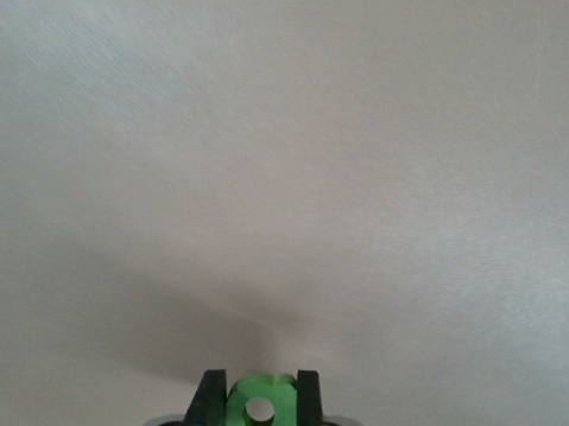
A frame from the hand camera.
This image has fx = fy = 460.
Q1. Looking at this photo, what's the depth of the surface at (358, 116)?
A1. 174 millimetres

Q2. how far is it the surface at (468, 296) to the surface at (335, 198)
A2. 65 millimetres

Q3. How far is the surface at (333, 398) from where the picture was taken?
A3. 180 millimetres

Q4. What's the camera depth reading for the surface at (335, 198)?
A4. 175 millimetres

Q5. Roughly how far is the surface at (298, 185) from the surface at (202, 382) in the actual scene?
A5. 78 millimetres

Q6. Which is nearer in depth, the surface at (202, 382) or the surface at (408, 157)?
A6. The surface at (202, 382)

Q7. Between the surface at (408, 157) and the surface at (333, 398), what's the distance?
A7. 99 millimetres

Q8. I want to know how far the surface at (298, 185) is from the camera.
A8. 175 millimetres

